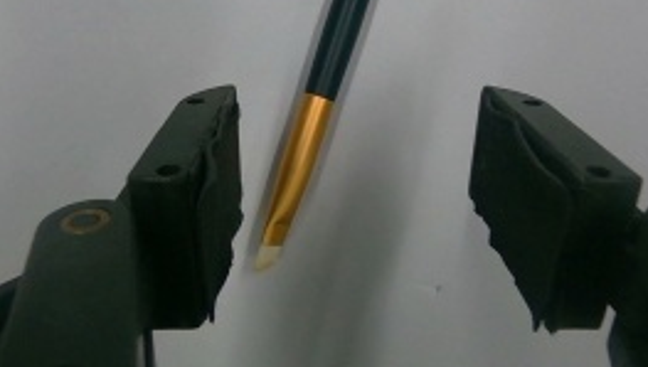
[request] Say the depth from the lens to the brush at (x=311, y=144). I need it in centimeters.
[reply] 12.3 cm
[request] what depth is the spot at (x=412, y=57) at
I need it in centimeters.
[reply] 13.0 cm
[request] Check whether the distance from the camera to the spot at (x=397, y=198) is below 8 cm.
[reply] no
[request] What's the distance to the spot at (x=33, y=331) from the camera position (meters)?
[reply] 0.056 m
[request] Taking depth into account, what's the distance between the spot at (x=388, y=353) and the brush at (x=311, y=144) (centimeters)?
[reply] 5.7 cm
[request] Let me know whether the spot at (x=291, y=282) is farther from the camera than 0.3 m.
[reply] no
